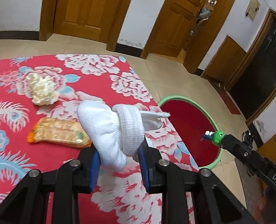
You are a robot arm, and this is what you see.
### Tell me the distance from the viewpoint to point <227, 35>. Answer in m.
1.620 m

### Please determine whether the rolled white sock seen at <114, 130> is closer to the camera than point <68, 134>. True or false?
true

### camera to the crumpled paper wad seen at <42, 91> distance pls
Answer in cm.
19.4 cm

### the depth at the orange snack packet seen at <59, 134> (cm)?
17.8 cm

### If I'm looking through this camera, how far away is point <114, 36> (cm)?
146.9 cm

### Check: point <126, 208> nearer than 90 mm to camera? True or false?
false

